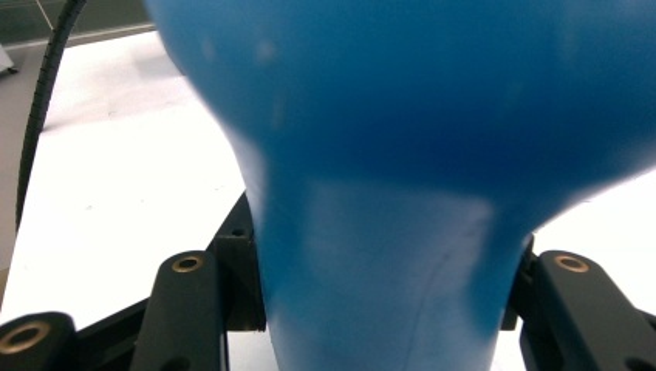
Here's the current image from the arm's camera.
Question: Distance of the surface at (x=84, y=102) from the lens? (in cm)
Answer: 35.7 cm

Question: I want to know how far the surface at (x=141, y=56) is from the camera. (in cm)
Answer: 46.3 cm

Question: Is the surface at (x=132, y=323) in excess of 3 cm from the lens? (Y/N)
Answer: Y

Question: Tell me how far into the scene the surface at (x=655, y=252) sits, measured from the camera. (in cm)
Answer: 17.9 cm

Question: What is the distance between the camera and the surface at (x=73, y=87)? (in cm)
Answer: 39.0 cm

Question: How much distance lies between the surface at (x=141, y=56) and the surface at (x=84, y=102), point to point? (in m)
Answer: 0.139 m

